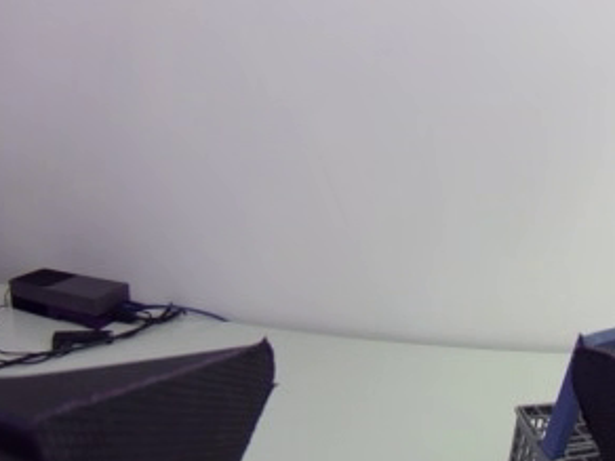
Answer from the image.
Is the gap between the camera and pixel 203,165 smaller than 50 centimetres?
No.
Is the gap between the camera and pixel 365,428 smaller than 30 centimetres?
No.
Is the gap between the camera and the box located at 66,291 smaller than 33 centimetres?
No.
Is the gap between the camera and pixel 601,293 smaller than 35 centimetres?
No.
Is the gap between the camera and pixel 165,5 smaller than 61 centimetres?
No.
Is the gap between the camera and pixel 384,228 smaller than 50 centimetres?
No.
